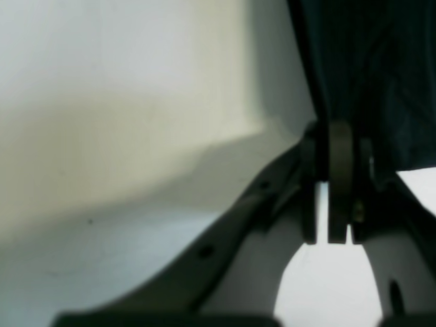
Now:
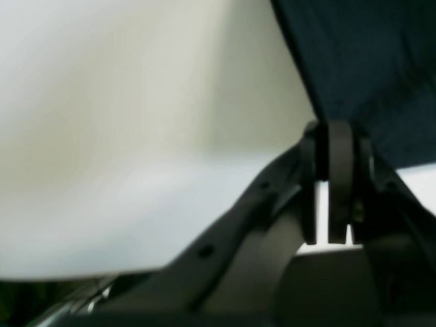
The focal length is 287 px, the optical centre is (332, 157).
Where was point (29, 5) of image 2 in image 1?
out of view
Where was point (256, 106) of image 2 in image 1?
hidden
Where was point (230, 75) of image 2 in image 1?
[181, 218]
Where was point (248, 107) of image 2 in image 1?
hidden
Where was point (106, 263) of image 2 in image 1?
out of view
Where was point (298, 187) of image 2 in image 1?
on the gripper
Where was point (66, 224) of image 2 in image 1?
out of view
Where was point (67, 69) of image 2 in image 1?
out of view
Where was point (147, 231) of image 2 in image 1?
out of view
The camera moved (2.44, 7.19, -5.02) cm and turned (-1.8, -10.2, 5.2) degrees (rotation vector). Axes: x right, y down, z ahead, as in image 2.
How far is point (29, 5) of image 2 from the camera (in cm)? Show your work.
Match in image 1: out of view, so can't triangulate
Depth: about 16.0 cm
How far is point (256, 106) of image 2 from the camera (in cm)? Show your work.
Match in image 1: hidden, so can't triangulate
Depth: about 16.9 cm
